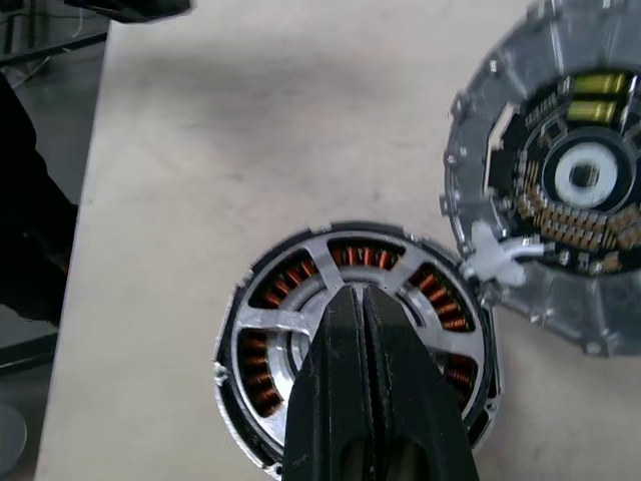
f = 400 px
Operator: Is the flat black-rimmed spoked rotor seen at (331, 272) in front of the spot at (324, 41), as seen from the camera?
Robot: Yes
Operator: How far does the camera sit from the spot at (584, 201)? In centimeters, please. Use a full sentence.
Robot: The depth of the spot at (584, 201) is 10.1 centimeters.
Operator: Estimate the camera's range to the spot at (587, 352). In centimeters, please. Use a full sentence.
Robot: The distance from the camera to the spot at (587, 352) is 10.0 centimeters.
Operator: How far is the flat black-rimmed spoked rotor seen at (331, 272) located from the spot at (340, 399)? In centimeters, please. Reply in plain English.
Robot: Straight-line distance, the flat black-rimmed spoked rotor seen at (331, 272) to the spot at (340, 399): 7.0 centimeters.
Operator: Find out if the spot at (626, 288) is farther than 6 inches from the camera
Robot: No
